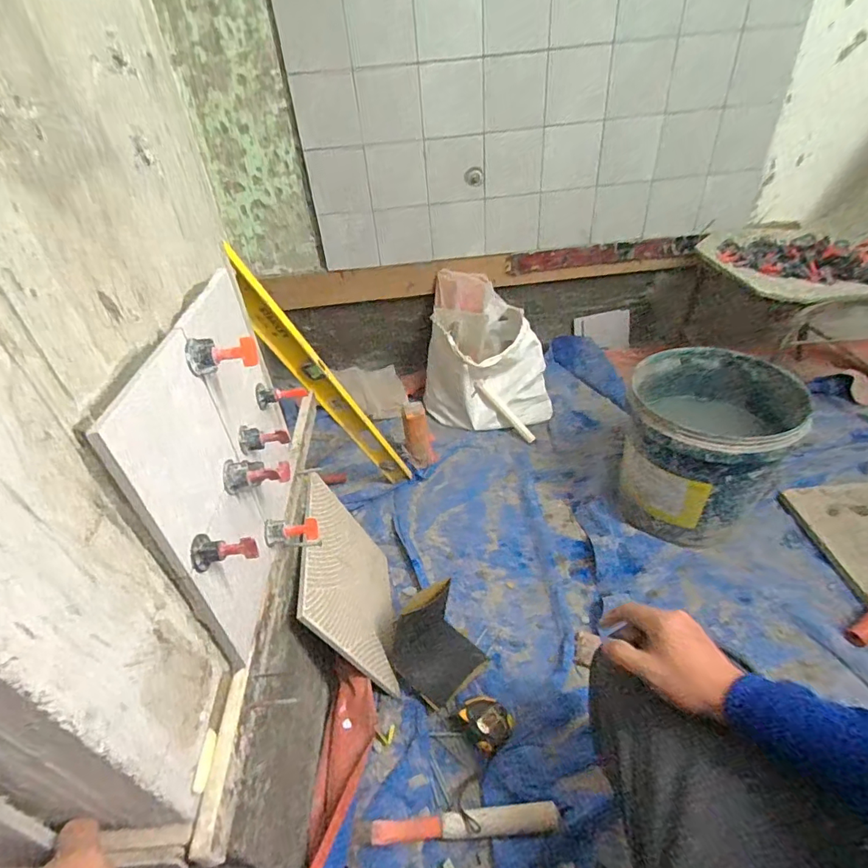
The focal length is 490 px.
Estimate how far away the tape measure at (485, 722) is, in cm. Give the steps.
Opposite edges: (465, 702), (505, 742)
True size ≈ 8.8 cm
Size in pixels = √((505 - 465)² + (742 - 702)²) = 57 px
Distance = focal length · true size / size in pixels = 490 · 8.8 / 57 = 75.6 cm
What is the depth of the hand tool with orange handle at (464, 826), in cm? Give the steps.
Opposite edges: (368, 835), (561, 816)
True size ≈ 26.5 cm
Size in pixels = √((561 - 368)² + (835 - 816)²) = 194 px
Distance = focal length · true size / size in pixels = 490 · 26.5 / 194 = 66.9 cm
